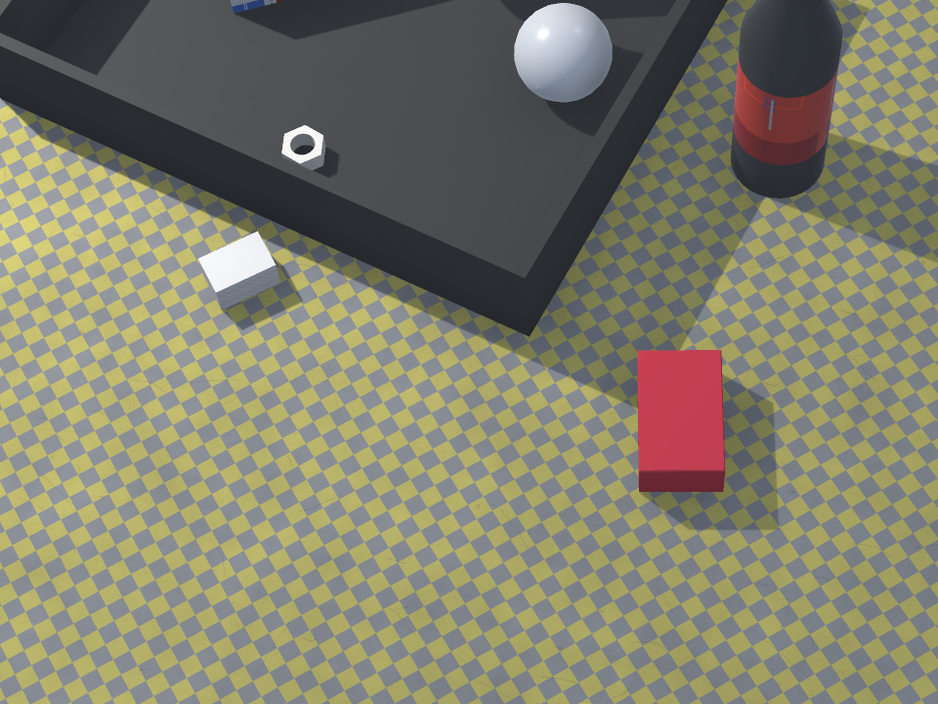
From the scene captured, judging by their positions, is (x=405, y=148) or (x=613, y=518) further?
(x=405, y=148)

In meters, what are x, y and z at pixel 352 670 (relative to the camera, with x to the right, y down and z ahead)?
(-0.068, 0.185, 1.328)

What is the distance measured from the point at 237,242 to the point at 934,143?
0.451m

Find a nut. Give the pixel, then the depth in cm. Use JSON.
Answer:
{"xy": [303, 139], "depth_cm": 148.7}

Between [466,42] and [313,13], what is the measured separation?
0.353ft

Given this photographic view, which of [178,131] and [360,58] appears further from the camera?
[360,58]

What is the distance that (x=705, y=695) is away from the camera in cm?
130.8

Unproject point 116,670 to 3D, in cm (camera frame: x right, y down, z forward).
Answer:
(-20.6, 18.6, 133.7)

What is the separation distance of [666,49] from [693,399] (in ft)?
0.759

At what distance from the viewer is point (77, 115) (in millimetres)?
1487

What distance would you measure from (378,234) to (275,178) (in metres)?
0.074

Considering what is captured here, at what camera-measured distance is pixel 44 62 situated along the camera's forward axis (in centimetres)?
144.8

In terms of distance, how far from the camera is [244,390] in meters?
1.416

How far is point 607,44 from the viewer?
4.793ft

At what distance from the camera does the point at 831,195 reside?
1455mm

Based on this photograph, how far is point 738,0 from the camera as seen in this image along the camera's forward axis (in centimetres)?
152.9

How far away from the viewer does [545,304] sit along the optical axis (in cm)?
142.5

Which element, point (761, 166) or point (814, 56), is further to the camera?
point (761, 166)
